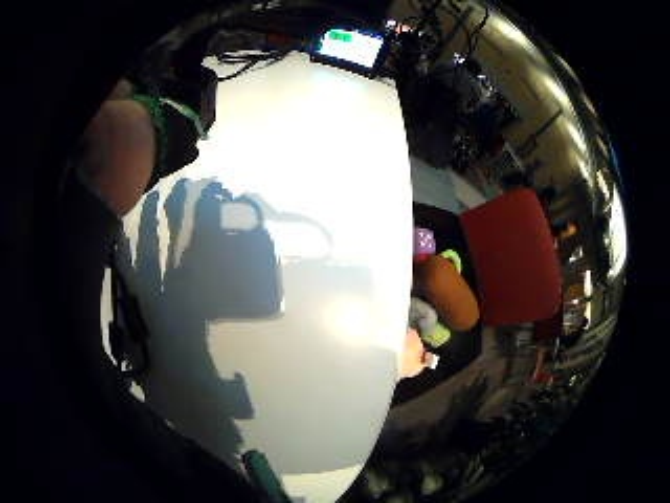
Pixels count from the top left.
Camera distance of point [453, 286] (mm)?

268 mm

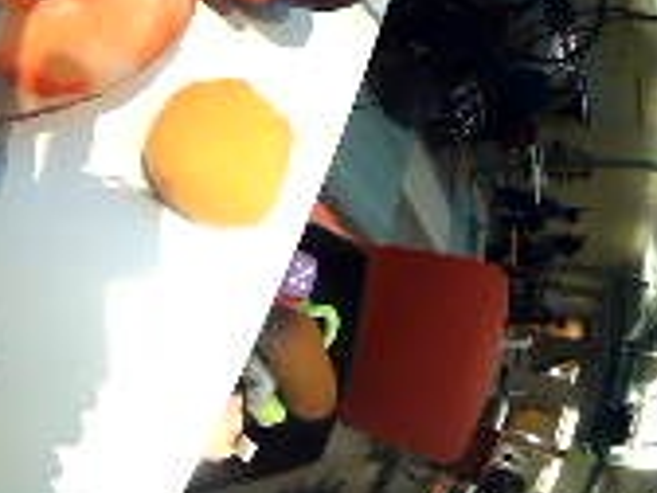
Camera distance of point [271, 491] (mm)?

1300 mm

